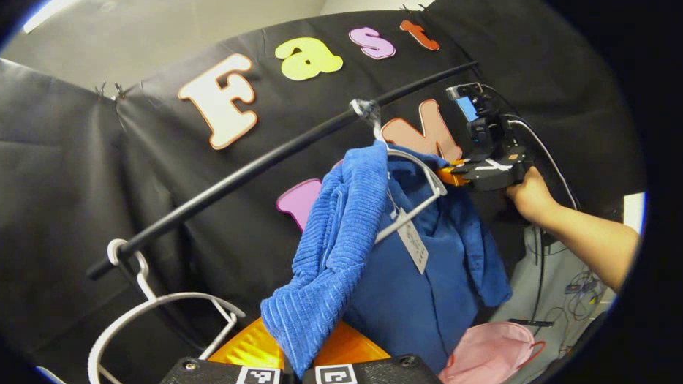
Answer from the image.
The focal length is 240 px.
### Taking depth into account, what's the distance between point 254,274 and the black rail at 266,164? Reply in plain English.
~21.5 inches

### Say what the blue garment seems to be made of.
It seems to be made of a soft, ribbed fabric like corduroy.

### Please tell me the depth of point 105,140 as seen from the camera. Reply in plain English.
That's 15.2 inches.

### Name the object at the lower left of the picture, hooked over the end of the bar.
It is a white clothes hanger.

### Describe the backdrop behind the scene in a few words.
A black sheet with colourful letters

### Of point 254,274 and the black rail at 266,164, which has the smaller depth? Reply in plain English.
The black rail at 266,164 is the nearer one.

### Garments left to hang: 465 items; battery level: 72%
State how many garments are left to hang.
465 items

